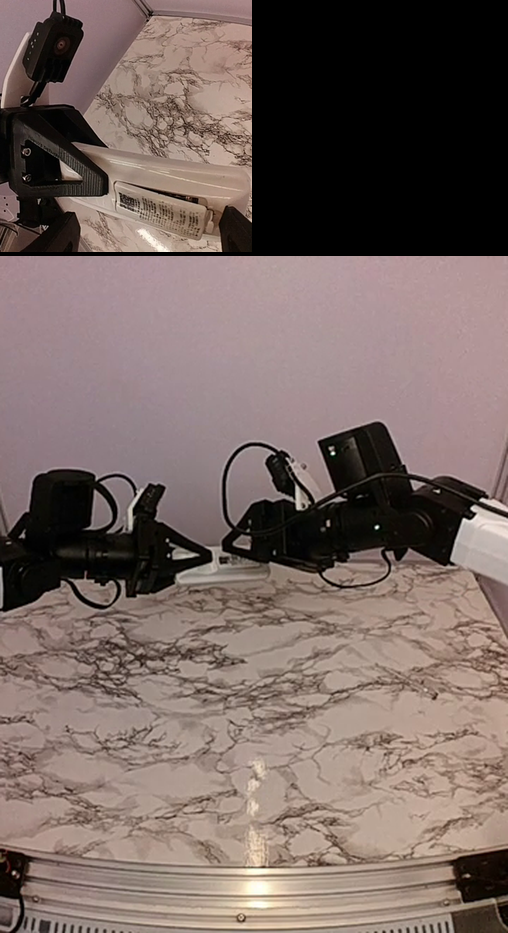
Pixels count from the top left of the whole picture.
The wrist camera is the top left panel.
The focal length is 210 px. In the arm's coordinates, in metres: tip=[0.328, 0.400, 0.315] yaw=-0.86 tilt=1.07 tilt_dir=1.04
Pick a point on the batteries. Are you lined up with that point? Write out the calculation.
Batteries: pixel (175, 197)
Where the gripper would land, going straight down: (165, 221)
Offset right in the image ≈ 0.008 m
Offset up in the image ≈ 0.013 m
Image right, in the arm's axes = (cos(yaw), sin(yaw)) = (cos(-0.86), sin(-0.86)) = (0.652, -0.758)
Image up, in the arm's axes = (-sin(yaw), cos(yaw)) = (0.758, 0.652)
Move = offset right × image right + offset up × image up = 0.008 × (0.652, -0.758) + 0.013 × (0.758, 0.652) = (0.015, 0.002) m
Goal = tip + move = (0.328, 0.400) + (0.015, 0.002) = (0.343, 0.402) m
Distance to move = √(0.015² + 0.002²) = 0.015 m
Lined up (within 0.02 m)? 0.015 < 0.02, so yes
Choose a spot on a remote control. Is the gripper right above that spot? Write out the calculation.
Remote control: pixel (175, 169)
Where the gripper would land, going straight down: (165, 221)
Offset right in the image ≈ 0.010 m
Offset up in the image ≈ 0.028 m
Image right, in the arm's axes = (cos(yaw), sin(yaw)) = (cos(-0.86), sin(-0.86)) = (0.652, -0.758)
Image up, in the arm's axes = (-sin(yaw), cos(yaw)) = (0.758, 0.652)
Move = offset right × image right + offset up × image up = 0.010 × (0.652, -0.758) + 0.028 × (0.758, 0.652) = (0.028, 0.011) m
Goal = tip + move = (0.328, 0.400) + (0.028, 0.011) = (0.356, 0.411) m
Distance to move = √(0.028² + 0.011²) = 0.030 m
Lined up (within 0.02 m)? 0.030 ≥ 0.02, so no
